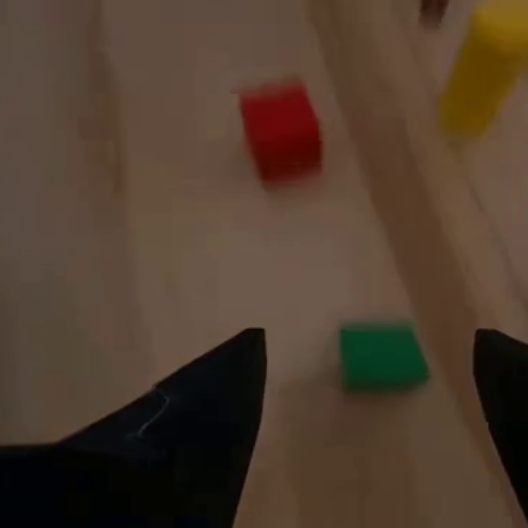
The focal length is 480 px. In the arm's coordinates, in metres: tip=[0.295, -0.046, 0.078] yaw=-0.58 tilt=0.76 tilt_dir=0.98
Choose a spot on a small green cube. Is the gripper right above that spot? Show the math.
Small green cube: at (382, 357)
Spot straight below the gripper: (355, 393)
Error right in the image ≈ 0.009 m
Error up in the image ≈ 0.012 m
Image right, in the arm's axes = (cos(yaw), sin(yaw)) = (cos(-0.58), sin(-0.58)) = (0.836, -0.548)
Image up, in the arm's axes = (-sin(yaw), cos(yaw)) = (0.548, 0.836)
Move = error right * image right + error up * image up = 0.009 * (0.836, -0.548) + 0.012 * (0.548, 0.836) = (0.014, 0.005) m
Goal = tip + move = (0.295, -0.046) + (0.014, 0.005) = (0.309, -0.041) m
Length of the move = sqrt(0.014^2 + 0.005^2) = 0.015 m
Lined up (within 0.02 m)? 0.015 < 0.02, so yes
